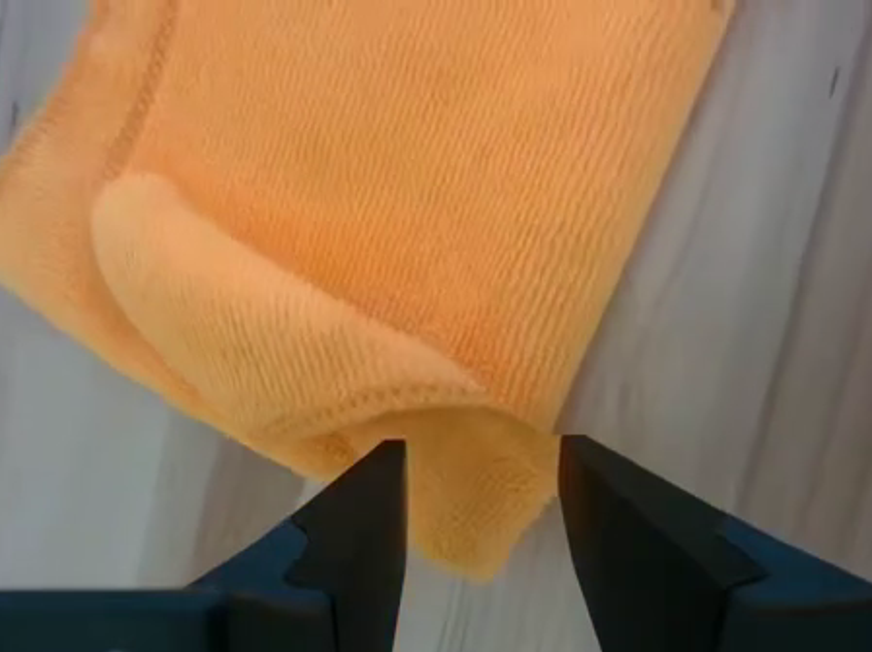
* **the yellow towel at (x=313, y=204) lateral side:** left
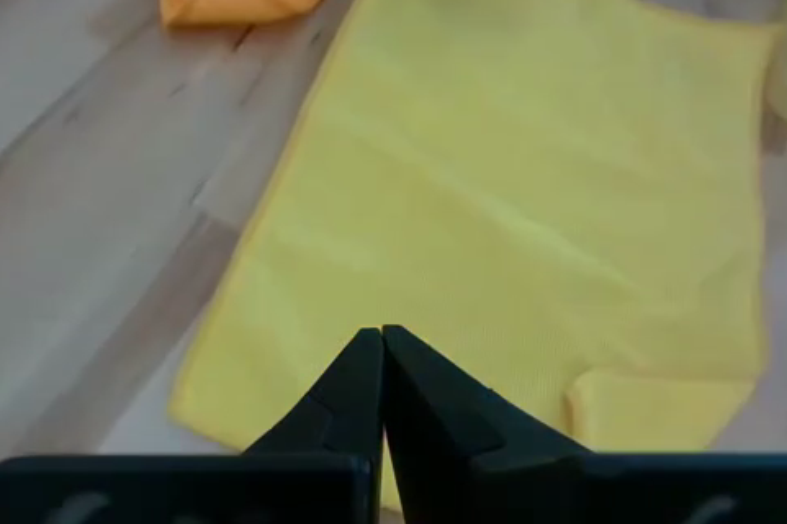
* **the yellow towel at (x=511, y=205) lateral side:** right
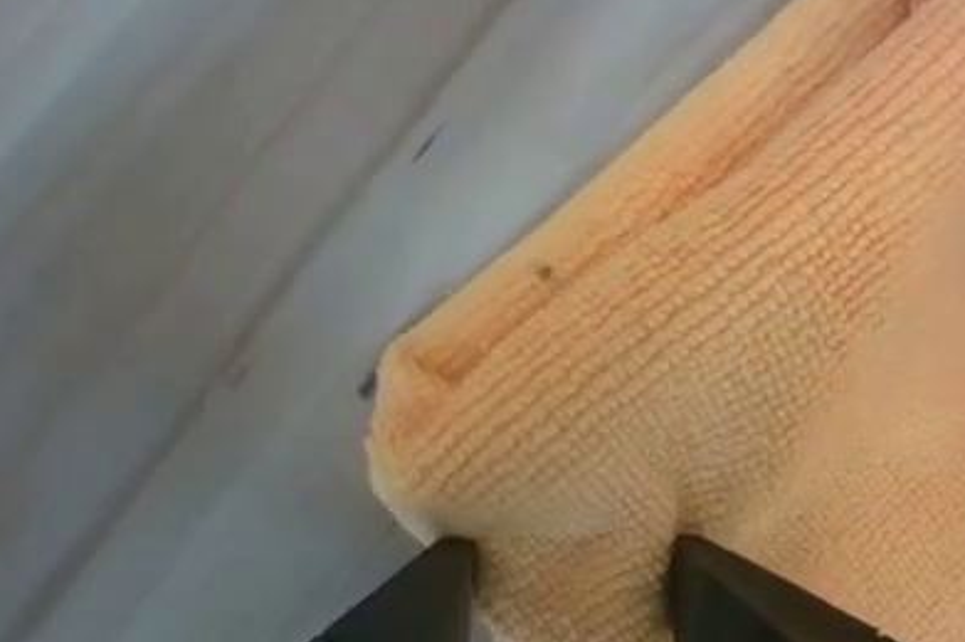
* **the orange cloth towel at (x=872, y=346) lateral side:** right
